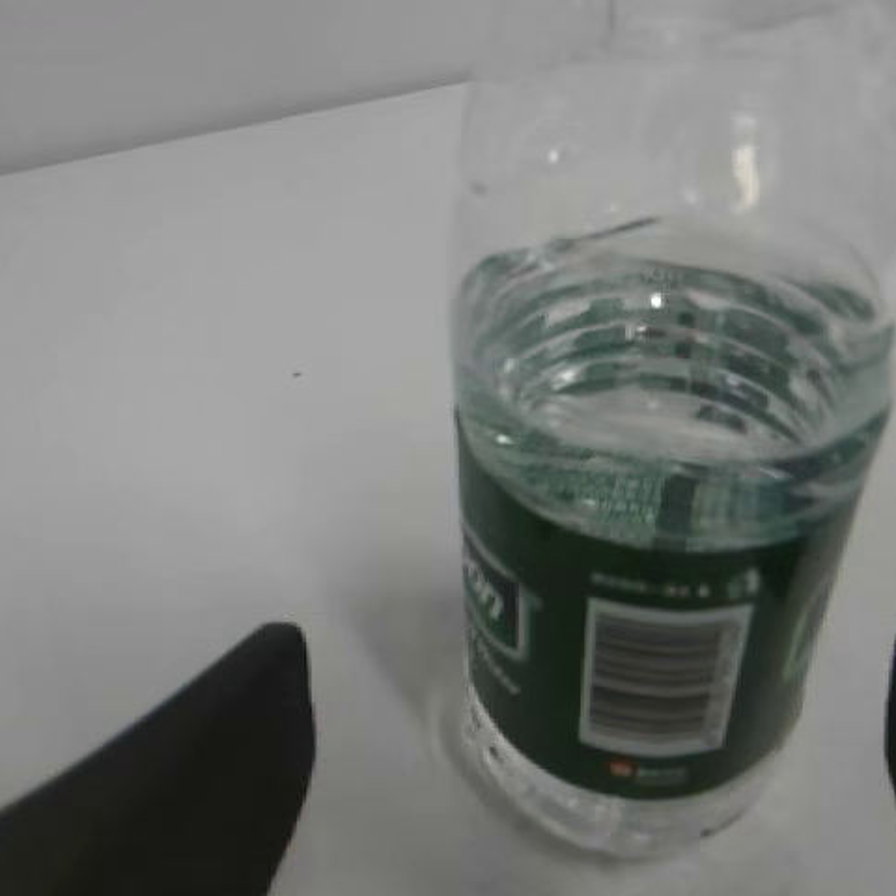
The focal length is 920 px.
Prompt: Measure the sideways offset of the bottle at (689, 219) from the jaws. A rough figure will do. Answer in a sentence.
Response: With respect to the gripper tips, the lateral displacement of the bottle at (689, 219) is 4 cm right.

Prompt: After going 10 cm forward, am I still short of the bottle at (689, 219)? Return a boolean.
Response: true

